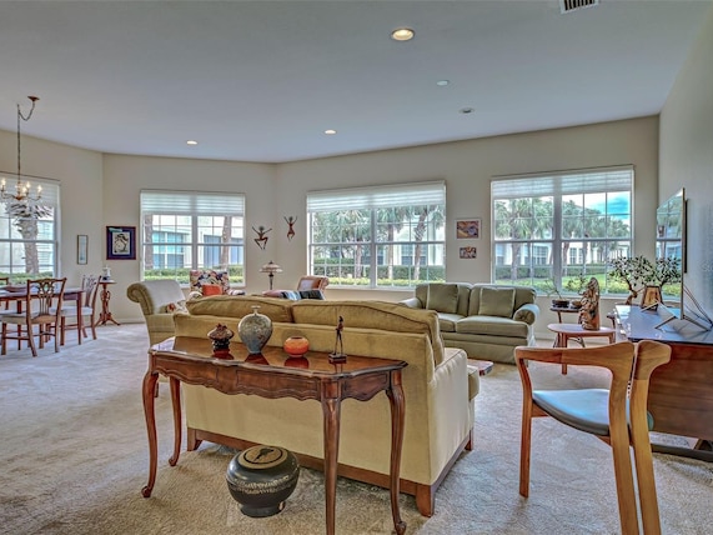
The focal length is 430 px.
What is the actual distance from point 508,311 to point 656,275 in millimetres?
1709

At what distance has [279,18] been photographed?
3150 mm

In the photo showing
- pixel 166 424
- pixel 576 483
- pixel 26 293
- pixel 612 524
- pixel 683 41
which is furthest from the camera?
pixel 26 293

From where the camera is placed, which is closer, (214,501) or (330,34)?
(214,501)

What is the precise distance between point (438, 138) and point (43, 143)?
598 cm

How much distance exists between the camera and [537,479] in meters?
2.29

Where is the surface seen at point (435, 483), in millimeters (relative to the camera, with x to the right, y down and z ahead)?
(363, 999, 2018)

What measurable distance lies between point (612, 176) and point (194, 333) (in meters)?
5.64

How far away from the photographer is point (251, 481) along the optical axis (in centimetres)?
179

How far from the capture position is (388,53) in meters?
3.73

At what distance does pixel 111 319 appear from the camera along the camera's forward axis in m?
7.13

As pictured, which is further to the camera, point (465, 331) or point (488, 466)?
point (465, 331)

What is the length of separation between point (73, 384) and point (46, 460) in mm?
1665

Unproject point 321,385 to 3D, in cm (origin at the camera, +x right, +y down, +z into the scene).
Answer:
(-13, 45, 165)

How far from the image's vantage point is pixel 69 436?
2.77m

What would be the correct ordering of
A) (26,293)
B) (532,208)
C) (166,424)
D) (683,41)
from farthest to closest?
(532,208), (26,293), (683,41), (166,424)

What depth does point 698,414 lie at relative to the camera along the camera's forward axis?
2308 millimetres

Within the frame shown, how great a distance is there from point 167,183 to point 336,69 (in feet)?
15.7

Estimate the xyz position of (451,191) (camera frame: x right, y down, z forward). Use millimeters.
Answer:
(1467, -1172, 6757)

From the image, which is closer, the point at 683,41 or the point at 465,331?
the point at 683,41

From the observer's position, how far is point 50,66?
3903 millimetres

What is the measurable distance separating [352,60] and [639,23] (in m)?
2.24

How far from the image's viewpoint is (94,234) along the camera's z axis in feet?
23.6
